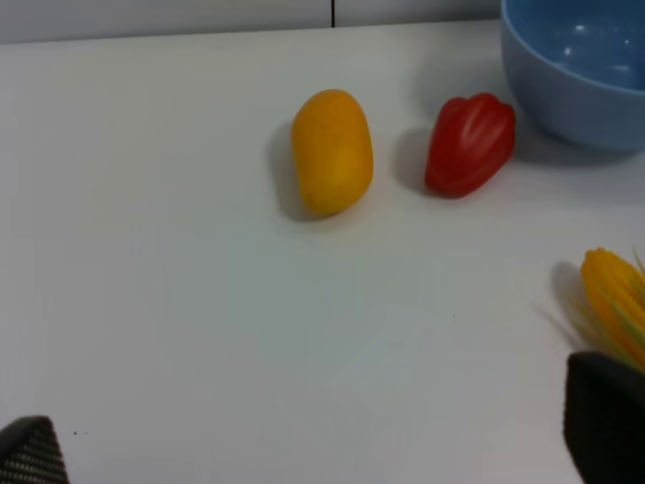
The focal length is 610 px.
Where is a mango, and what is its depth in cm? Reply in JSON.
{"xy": [330, 131], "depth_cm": 40.3}
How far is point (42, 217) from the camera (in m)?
0.421
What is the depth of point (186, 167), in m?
0.456
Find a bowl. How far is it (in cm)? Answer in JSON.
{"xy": [571, 52], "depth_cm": 50.3}
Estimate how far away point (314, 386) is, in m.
0.343
